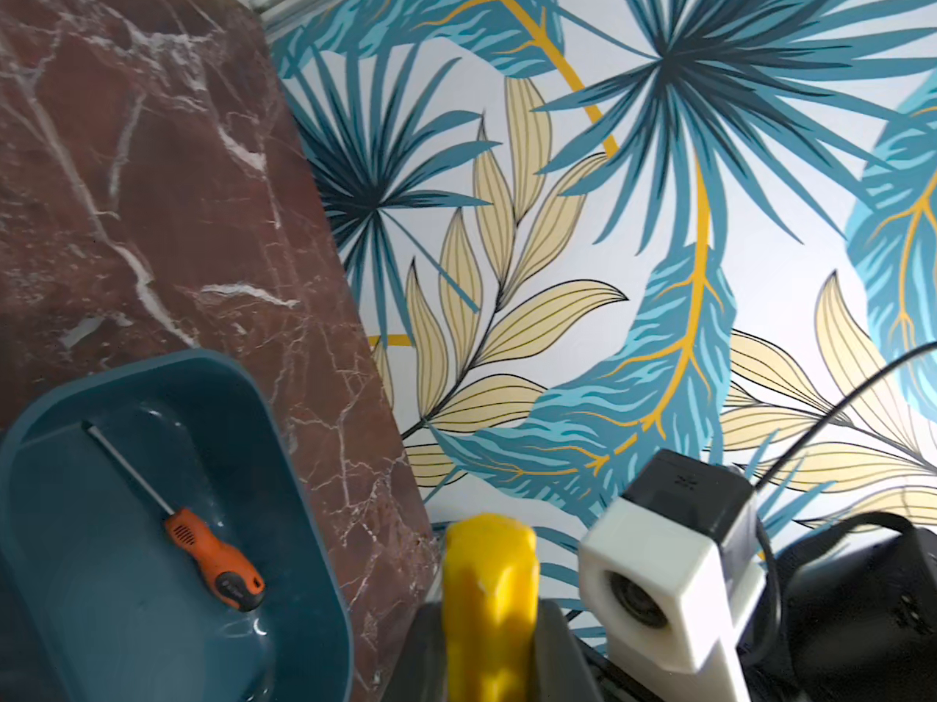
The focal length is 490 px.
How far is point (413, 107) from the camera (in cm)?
66.5
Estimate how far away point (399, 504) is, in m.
0.61
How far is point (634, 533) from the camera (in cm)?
13.3
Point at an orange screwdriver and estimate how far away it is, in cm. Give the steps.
Pixel: (229, 573)
Endpoints: (88, 422), (258, 606)
Apparent size = sqrt((258 - 88)**2 + (606 - 422)**2) = 251 px
Real size ~ 15.3 cm
Depth = focal length * real size / apparent size = 490 * 15.3 / 251 = 29.9 cm
